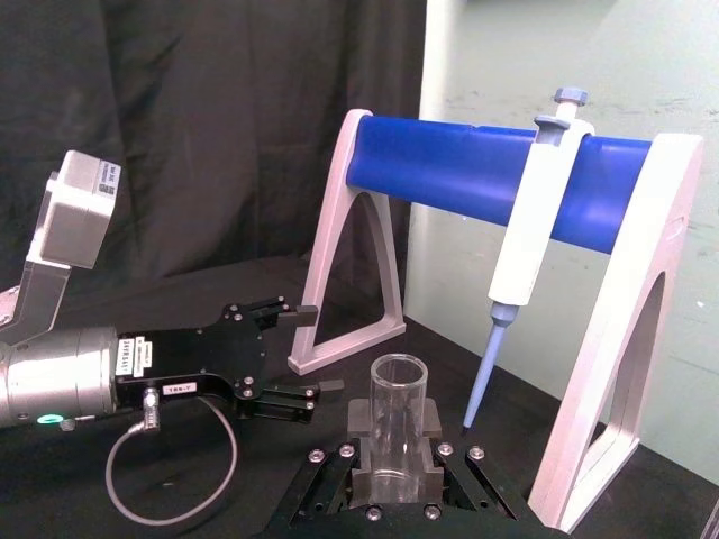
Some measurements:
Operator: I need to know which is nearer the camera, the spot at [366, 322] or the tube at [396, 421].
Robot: The tube at [396, 421].
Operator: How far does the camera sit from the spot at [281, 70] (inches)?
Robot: About 27.8in.
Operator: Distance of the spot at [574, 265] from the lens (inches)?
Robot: About 28.8in.
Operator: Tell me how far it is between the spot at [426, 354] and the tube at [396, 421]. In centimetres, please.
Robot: About 41.7cm.
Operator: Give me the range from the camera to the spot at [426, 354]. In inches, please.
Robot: About 21.4in.
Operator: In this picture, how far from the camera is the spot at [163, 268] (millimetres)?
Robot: About 721mm.
